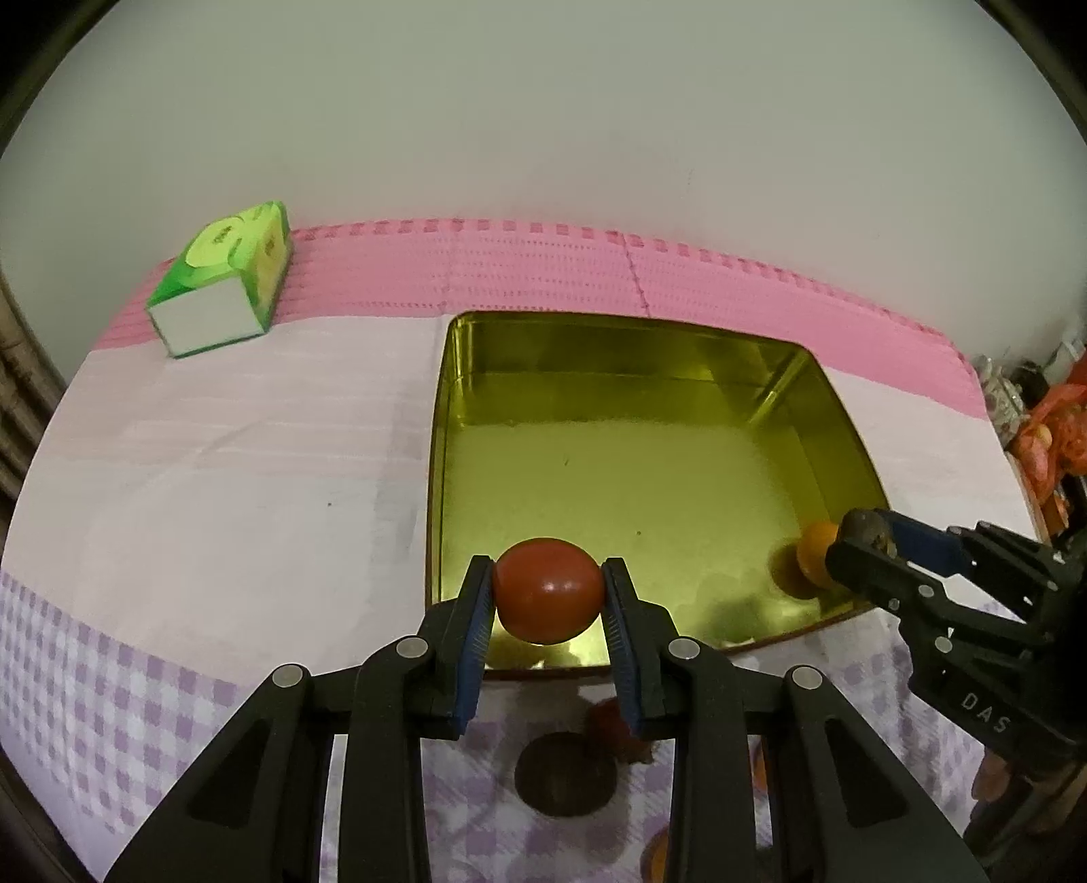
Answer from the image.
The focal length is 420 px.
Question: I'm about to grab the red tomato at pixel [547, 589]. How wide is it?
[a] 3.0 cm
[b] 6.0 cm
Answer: a

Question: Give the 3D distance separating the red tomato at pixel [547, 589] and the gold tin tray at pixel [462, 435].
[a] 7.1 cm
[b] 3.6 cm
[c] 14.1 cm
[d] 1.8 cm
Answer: c

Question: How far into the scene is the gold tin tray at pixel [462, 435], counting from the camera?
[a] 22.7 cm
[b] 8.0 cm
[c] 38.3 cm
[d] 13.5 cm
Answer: a

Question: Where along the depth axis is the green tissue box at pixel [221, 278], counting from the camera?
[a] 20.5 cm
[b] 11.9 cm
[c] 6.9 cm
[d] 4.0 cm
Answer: a

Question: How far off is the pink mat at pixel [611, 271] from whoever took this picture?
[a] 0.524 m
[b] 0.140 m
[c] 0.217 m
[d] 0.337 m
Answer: d

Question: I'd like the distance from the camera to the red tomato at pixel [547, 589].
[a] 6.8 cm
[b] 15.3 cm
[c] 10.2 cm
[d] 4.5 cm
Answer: c

